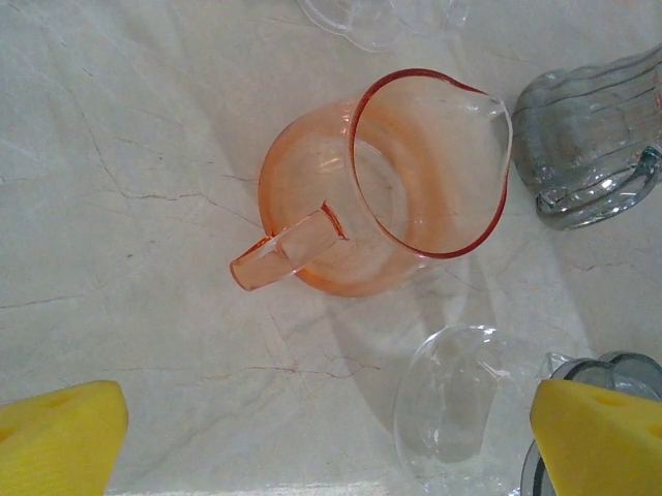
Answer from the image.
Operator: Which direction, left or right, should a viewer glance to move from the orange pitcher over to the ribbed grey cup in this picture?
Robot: right
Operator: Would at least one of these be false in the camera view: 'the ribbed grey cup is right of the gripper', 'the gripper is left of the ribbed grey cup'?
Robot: no
